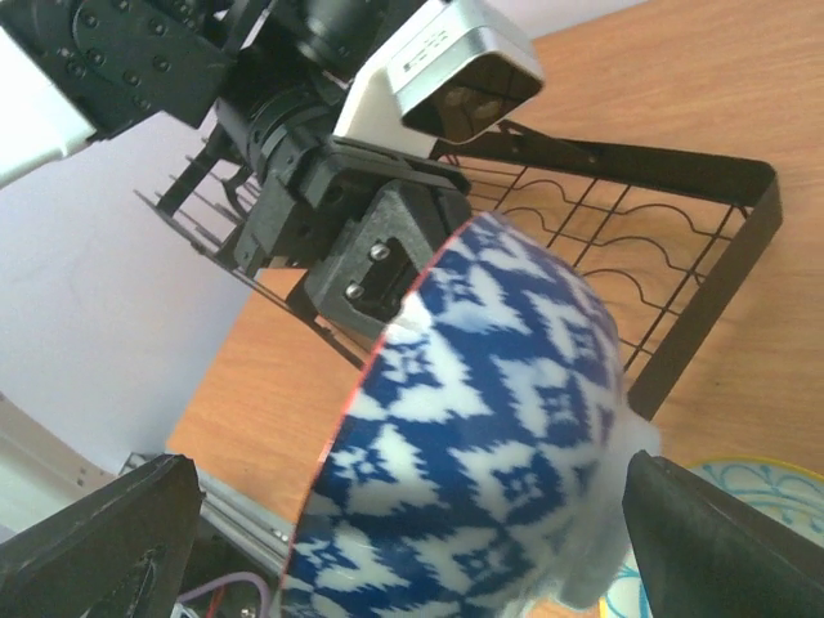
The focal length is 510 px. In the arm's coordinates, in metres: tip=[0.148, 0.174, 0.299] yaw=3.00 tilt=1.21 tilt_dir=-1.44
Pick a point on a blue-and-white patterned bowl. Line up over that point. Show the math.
Blue-and-white patterned bowl: pixel (465, 498)
Going straight down, the gripper lands at: (411, 484)
Offset right in the picture ≈ 0.014 m
Offset up in the picture ≈ -0.006 m
Picture right, in the arm's axes = (cos(yaw), sin(yaw)) = (cos(3.00), sin(3.00)) = (-0.990, 0.141)
Picture up, in the arm's axes = (-sin(yaw), cos(yaw)) = (-0.141, -0.990)
Move = offset right · picture right + offset up · picture up = 0.014 · (-0.990, 0.141) + (-0.006) · (-0.141, -0.990) = (-0.013, 0.008) m
New position = tip + move = (0.148, 0.174) + (-0.013, 0.008) = (0.135, 0.182) m
Length of the move = √((-0.013)² + 0.008²) = 0.015 m
Lined up before moving (within 0.02 m)? 0.015 < 0.02, so yes
